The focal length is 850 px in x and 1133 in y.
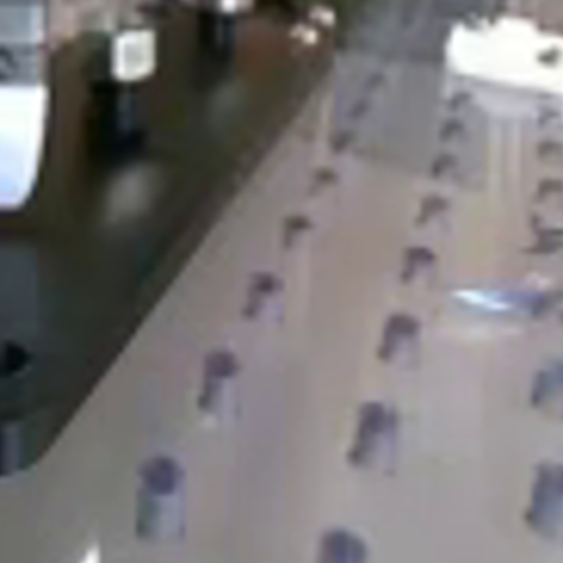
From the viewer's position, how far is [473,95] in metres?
0.263

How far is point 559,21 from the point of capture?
1.149ft

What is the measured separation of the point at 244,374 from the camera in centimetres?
13.7

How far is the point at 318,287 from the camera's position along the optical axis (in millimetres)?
161

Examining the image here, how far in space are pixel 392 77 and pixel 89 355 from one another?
0.545 ft

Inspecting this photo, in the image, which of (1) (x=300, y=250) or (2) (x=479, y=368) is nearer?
(2) (x=479, y=368)

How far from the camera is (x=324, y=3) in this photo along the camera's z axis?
1.010ft

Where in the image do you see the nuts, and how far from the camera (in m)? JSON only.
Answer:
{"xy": [126, 52], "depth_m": 0.186}

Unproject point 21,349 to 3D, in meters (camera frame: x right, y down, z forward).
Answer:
(-0.038, 0.008, 0.121)

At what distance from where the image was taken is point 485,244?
0.184 m

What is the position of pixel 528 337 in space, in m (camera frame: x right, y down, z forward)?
(0.042, 0.007, 0.157)

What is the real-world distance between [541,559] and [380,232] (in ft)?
0.248

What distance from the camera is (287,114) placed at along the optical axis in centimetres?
22.3

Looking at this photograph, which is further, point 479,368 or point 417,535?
point 479,368

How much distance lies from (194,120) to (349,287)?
5.8 centimetres

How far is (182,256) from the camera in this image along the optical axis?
157 millimetres

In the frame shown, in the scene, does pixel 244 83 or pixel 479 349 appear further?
pixel 244 83

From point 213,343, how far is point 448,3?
252mm
